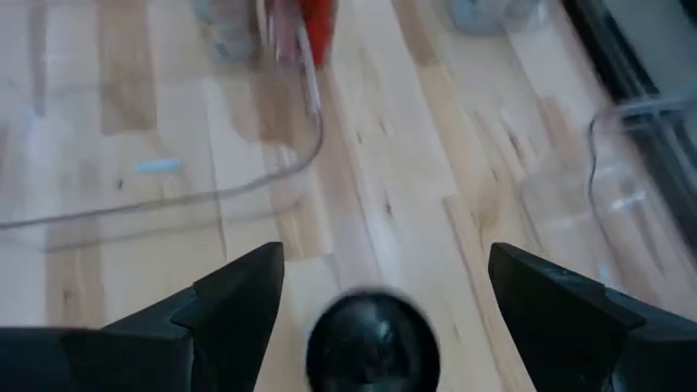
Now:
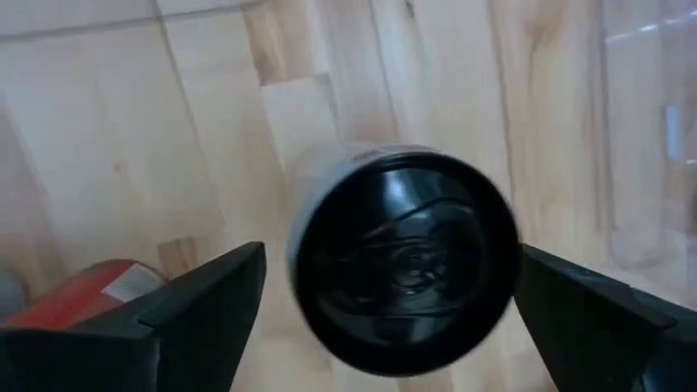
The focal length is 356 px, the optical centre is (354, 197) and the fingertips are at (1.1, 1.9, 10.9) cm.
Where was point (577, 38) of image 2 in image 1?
[513, 222]
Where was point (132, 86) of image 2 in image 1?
[193, 267]
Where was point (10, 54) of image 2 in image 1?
[116, 250]
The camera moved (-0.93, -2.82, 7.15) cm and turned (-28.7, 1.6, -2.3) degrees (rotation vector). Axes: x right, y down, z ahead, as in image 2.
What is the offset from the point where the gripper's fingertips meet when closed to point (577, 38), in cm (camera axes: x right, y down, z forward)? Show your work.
In image 1: (513, 222)
Lens distortion: small
Without the rotation = (513, 222) rotated by (28.7, -1.6, 2.3) degrees = (518, 41)
Disparity in x = 518 - 577 = -59 px
Pixels from centre = 518 - 354 = 164 px
Depth = (focal length · move right - pixels from centre · move ahead) / disparity = (356 · (-0.93) - 164 · 7.15) / (-59) = (-331.08 - 1172.6) / (-59) = -1503.68 / (-59) = 25.5 cm
Right of the camera ≈ 16.3 cm
Down from the camera ≈ -11.5 cm
Offset = (right, down, depth) - fingertips = (16.3, -11.5, 25.5) - (1.1, 1.9, 10.9) = (15.2, -13.4, 14.6) cm
Between the fingers? no
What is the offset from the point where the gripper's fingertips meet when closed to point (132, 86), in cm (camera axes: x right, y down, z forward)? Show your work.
In image 1: (193, 267)
Lens distortion: small
Without the rotation = (193, 267) rotated by (28.7, -1.6, 2.3) degrees = (176, 77)
Disparity in x = 176 - 132 = 44 px
Pixels from centre = 176 - 354 = -178 px
Depth = (focal length · move right - pixels from centre · move ahead) / disparity = (356 · (-0.93) - (-178) · 7.15) / 44 = (-331.08 - (-1272.7)) / 44 = 941.62 / 44 = 21.4 cm
Right of the camera ≈ -13.6 cm
Down from the camera ≈ -6.8 cm
Offset = (right, down, depth) - fingertips = (-13.6, -6.8, 21.4) - (1.1, 1.9, 10.9) = (-14.7, -8.7, 10.5) cm
Between the fingers? no
